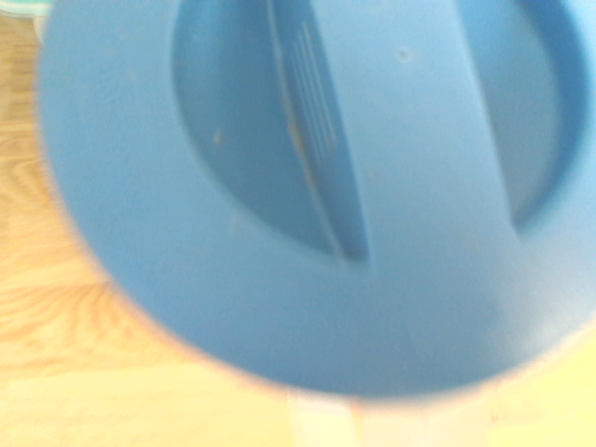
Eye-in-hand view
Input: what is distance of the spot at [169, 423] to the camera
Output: Approx. 32.0 cm
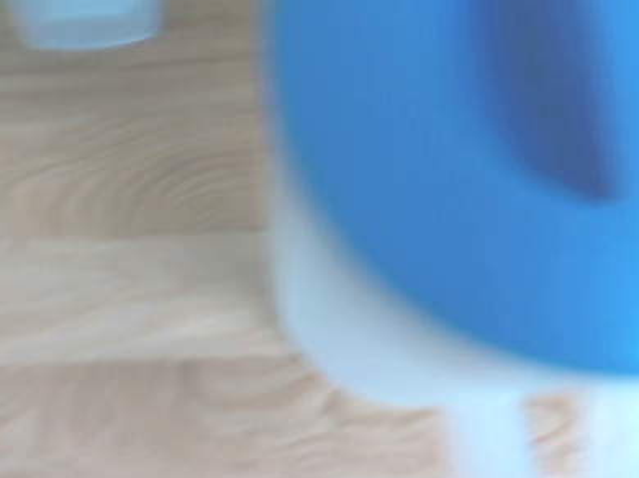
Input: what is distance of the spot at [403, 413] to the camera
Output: Approx. 39.9 cm
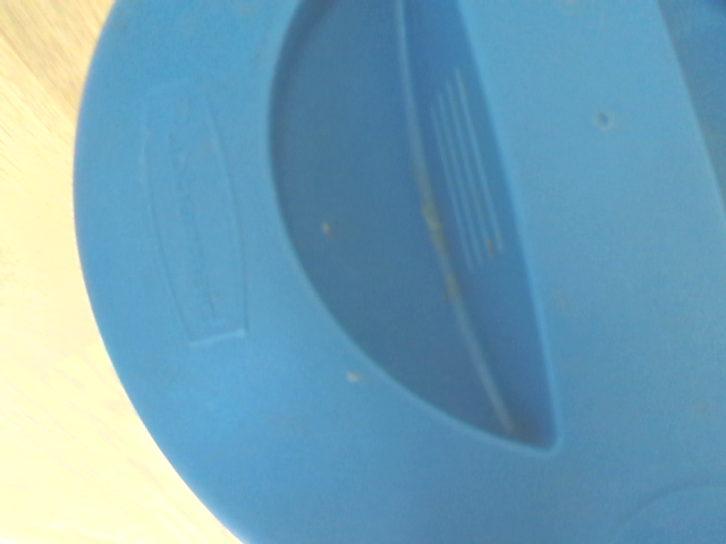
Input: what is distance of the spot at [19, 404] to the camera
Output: Approx. 37.8 cm
